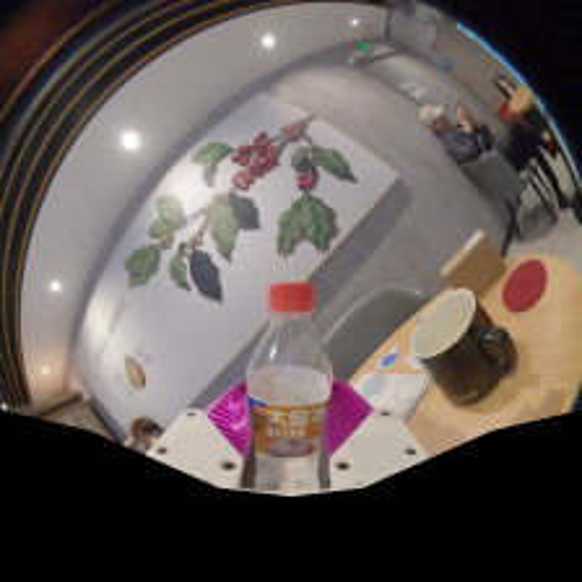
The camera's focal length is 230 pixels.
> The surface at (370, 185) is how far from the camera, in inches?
46.4 in
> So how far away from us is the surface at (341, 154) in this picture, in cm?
119.0 cm
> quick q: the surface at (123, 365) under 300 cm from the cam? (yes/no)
yes
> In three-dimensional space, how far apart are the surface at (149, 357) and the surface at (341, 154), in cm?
180.8 cm
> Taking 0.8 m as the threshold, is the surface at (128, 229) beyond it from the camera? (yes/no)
yes
